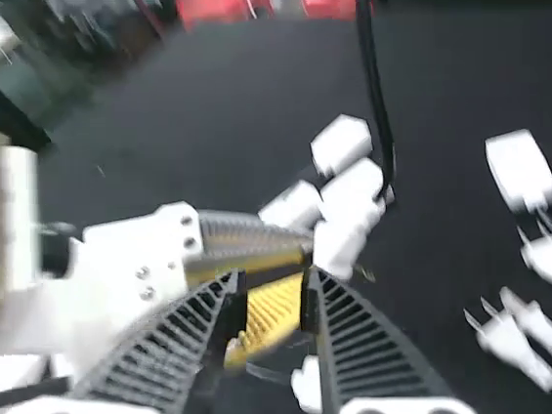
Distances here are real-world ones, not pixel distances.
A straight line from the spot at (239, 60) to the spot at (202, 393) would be 506 millimetres long.
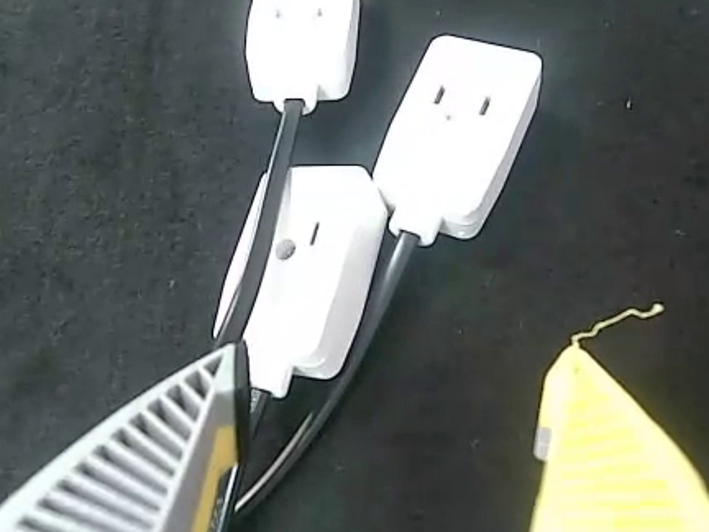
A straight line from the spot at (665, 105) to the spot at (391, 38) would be 76 millimetres long.
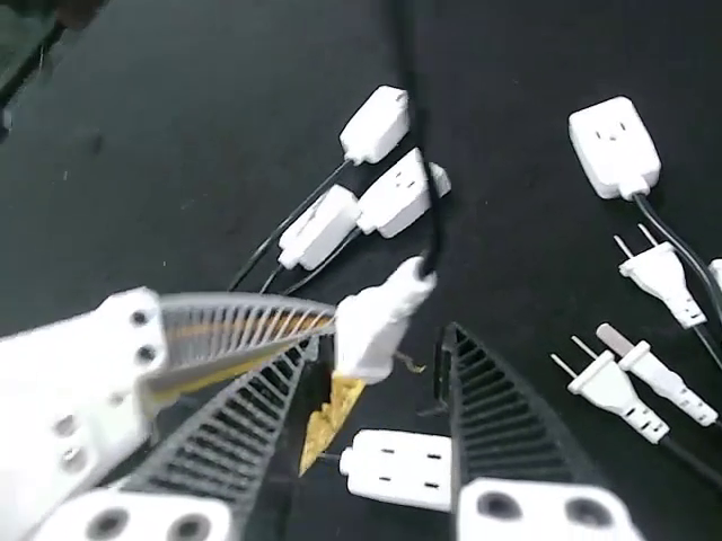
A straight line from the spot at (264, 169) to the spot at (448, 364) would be 286 millimetres long.
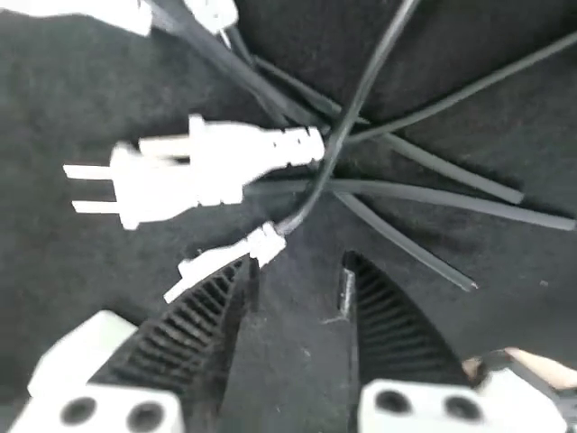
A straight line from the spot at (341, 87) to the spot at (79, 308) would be 134 millimetres long.
